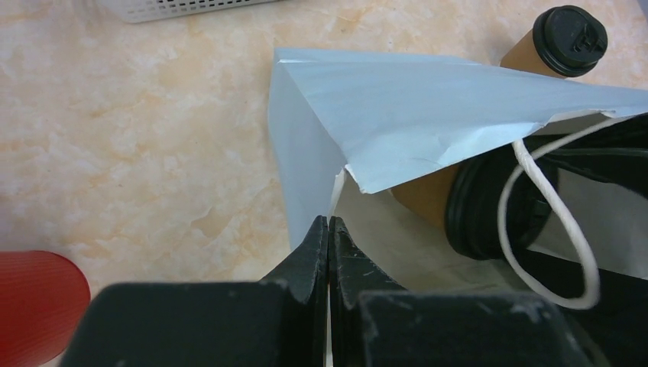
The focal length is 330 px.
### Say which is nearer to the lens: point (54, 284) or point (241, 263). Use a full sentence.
Of point (54, 284) and point (241, 263), the one in front from the camera's view is point (54, 284).

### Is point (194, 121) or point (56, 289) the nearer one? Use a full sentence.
Out of point (194, 121) and point (56, 289), closest to the camera is point (56, 289).

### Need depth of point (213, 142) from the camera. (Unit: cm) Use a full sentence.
From the viewpoint of this photo, point (213, 142) is 37.2 cm away.

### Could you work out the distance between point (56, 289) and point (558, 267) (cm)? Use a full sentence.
Going straight from point (56, 289) to point (558, 267) covers 38.4 cm.

